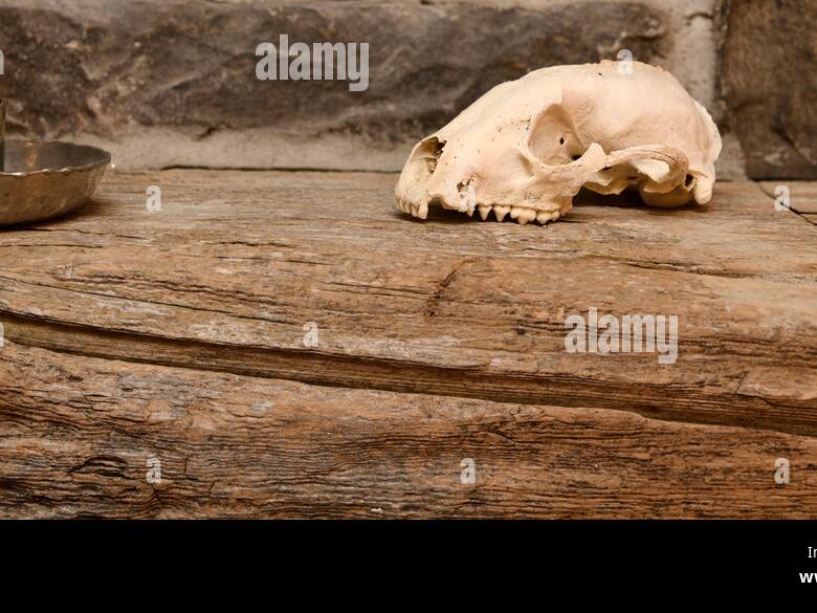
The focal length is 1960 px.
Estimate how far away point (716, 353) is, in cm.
57.0
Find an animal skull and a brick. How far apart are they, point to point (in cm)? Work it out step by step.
Animal skull: at (567, 145), depth ≈ 67.5 cm
Brick: at (181, 67), depth ≈ 76.6 cm
Difference across the image ≈ 14.2 cm
Depth difference = 76.6 - 67.5 = 9.1 cm
Total distance = √(difference across the image² + depth difference²) = √(14.2² + 9.1²) = 16.9 cm
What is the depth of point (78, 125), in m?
0.768
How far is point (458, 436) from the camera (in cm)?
56.3
